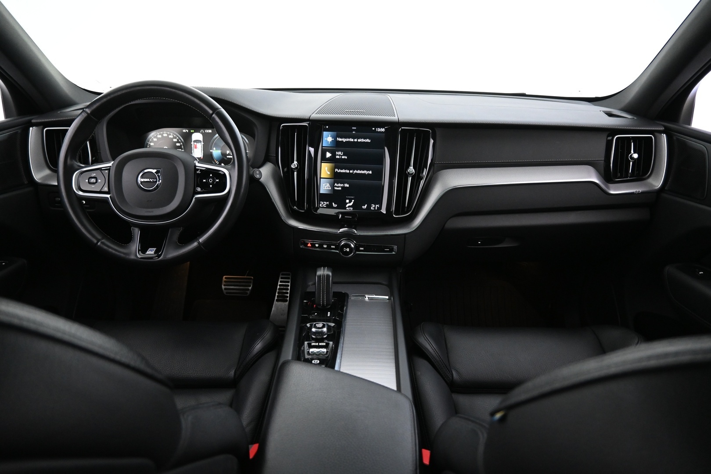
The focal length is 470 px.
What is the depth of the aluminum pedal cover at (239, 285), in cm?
144.3
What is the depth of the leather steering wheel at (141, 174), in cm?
95.8
